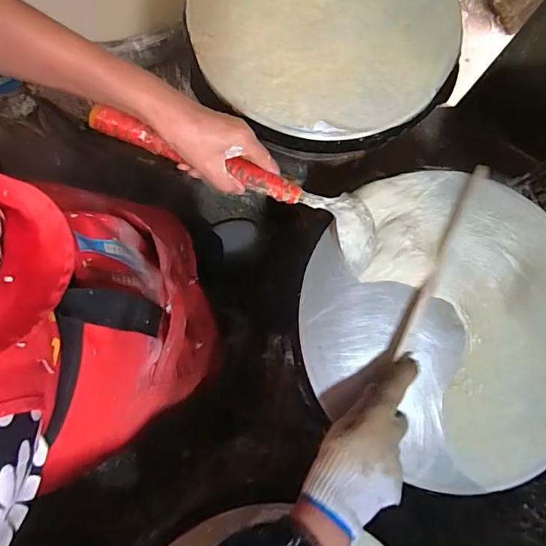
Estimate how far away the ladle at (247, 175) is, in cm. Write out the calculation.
Edge pixels: (96, 106), (372, 259)
Actual size ~ 34.7 cm
Size in the image = sqrt((372 - 96)**2 + (259 - 106)**2) = 316 px
Focal length ~ 430 px
Distance = focal length * actual size / size in the image = 430 * 34.7 / 316 = 47.2 cm
